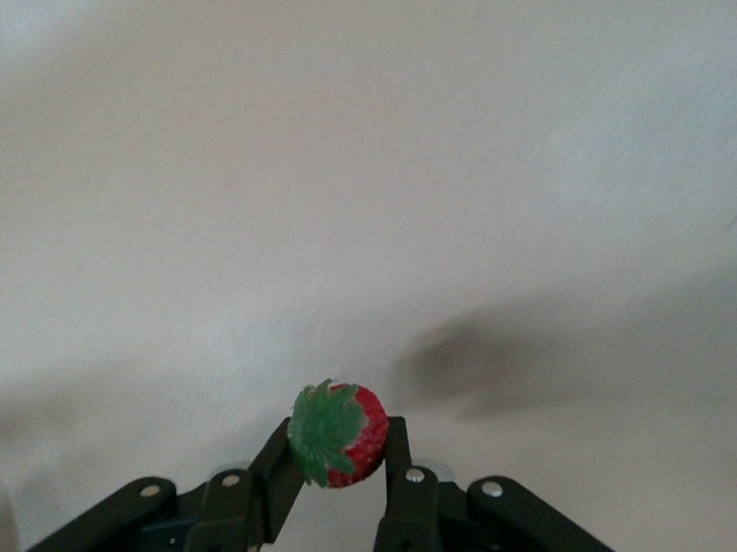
(1) If I'm looking through this camera, how far away is pixel (36, 29)?
1. 12.5 centimeters
2. 6.5 centimeters
3. 23.8 centimeters
4. 3.4 centimeters
Solution: 3.
(2) How far is pixel (392, 38) from where the picture was taken?
1. 3.8 centimeters
2. 39.8 centimeters
3. 8.3 centimeters
4. 18.2 centimeters
Solution: 4.
(3) How far away does pixel (591, 17) sit from the point where this was shot?
1. 28.0 centimeters
2. 16.0 centimeters
Solution: 2.
(4) How much distance lies between pixel (180, 322) and pixel (591, 17), point to point?
1. 22.0 centimeters
2. 11.6 centimeters
3. 3.2 centimeters
4. 6.1 centimeters
Solution: 1.
(5) Which object, pixel (348, 250) or pixel (180, 322), has more distance to the camera?
1. pixel (348, 250)
2. pixel (180, 322)
Solution: 2.
(6) Nearer to camera: pixel (364, 166), or pixel (177, 206)?
1. pixel (177, 206)
2. pixel (364, 166)
Solution: 2.
(7) Between pixel (36, 29) and pixel (177, 206), how far is it?
1. 21.0 centimeters
2. 33.4 centimeters
3. 13.2 centimeters
4. 53.2 centimeters
Solution: 3.
